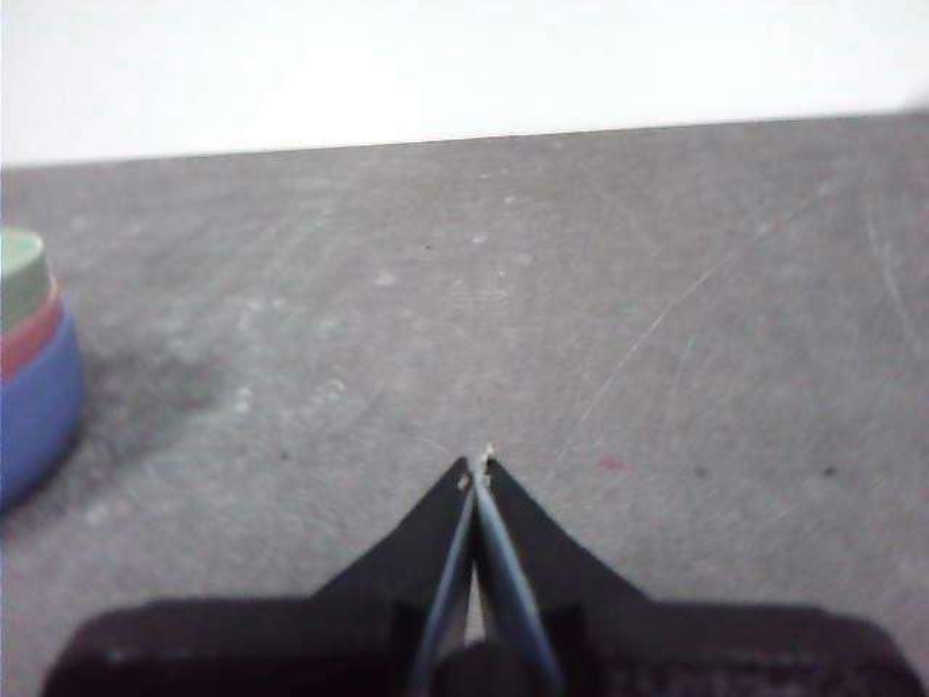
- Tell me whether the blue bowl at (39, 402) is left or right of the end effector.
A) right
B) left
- B)
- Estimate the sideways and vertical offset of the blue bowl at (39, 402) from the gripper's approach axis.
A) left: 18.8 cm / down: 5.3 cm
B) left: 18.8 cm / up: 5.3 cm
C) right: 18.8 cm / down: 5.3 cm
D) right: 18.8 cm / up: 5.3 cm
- A)
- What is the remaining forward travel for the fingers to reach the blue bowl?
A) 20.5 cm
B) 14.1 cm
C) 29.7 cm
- B)
